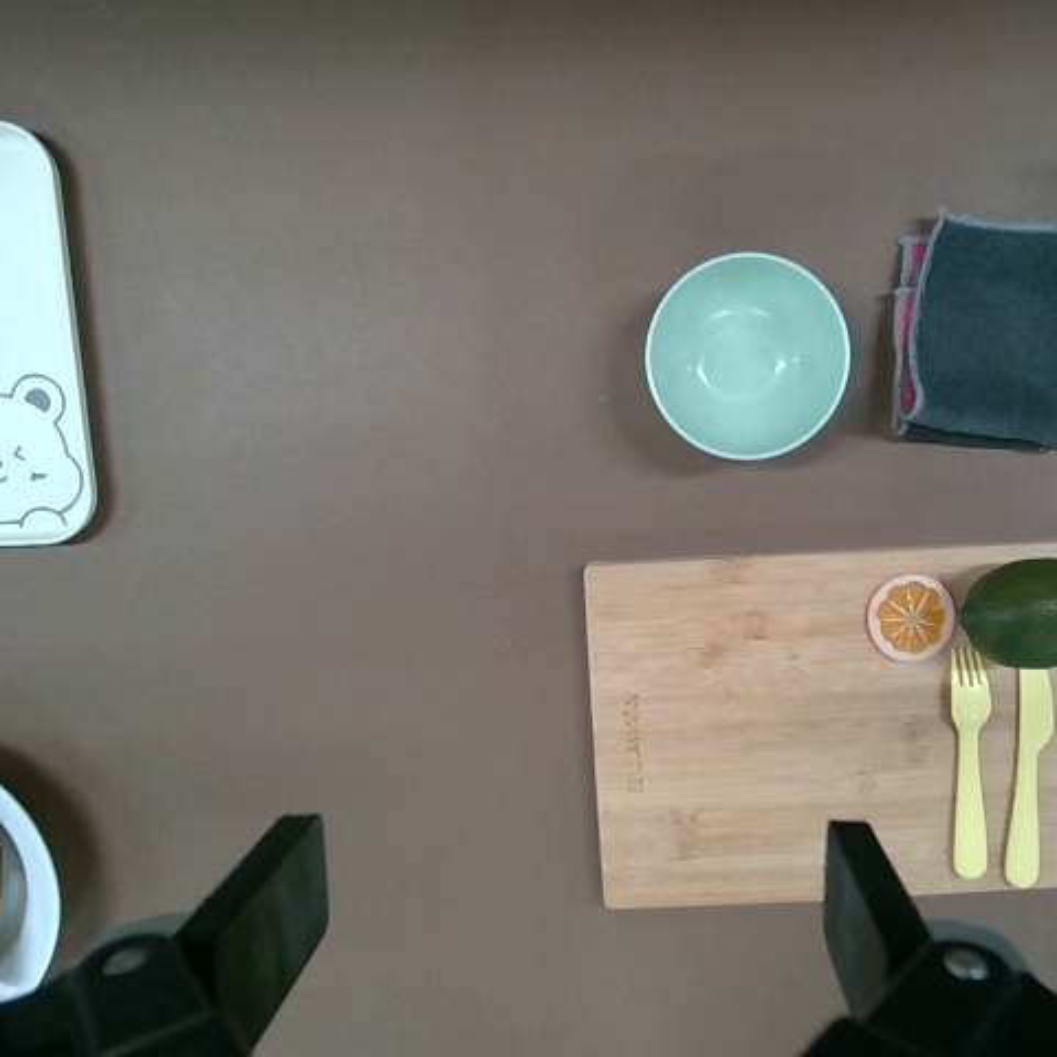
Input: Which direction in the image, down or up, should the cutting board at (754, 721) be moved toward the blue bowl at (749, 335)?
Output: Up.
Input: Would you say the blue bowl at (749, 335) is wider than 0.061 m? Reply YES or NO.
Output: YES.
